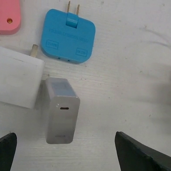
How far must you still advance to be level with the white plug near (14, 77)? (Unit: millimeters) Close to 62mm.
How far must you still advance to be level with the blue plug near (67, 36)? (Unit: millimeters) Close to 120mm.
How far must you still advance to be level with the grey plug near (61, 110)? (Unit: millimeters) Close to 19mm.
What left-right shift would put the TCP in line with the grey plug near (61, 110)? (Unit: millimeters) About 5mm left, I think.
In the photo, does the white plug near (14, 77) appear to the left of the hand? yes
